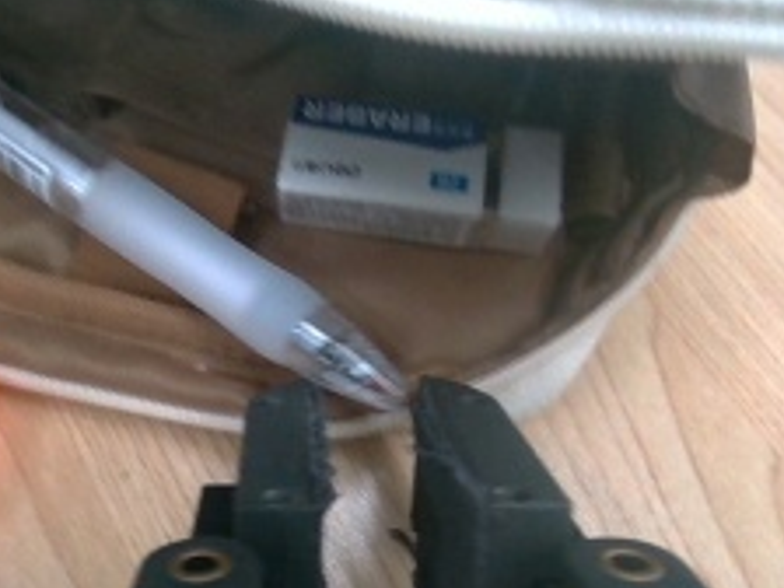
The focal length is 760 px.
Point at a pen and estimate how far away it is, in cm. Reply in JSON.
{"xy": [260, 302], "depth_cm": 9.6}
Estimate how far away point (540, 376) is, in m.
0.114
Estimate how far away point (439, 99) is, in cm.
12.6
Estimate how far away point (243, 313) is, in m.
0.098
